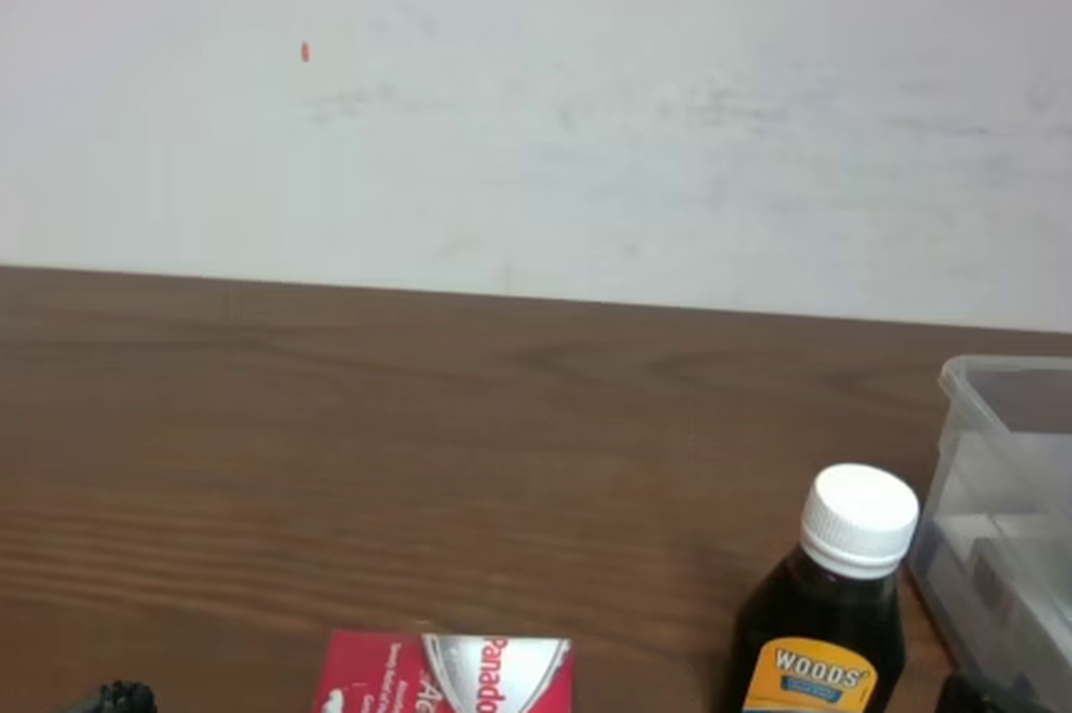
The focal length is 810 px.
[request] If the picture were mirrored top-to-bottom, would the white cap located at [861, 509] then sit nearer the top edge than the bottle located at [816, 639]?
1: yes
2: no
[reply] 2: no
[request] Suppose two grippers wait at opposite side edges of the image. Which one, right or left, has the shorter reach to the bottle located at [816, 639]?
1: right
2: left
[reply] 1: right
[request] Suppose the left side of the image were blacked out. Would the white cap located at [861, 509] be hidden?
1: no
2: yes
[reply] 1: no
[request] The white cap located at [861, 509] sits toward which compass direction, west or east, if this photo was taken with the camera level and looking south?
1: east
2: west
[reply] 2: west
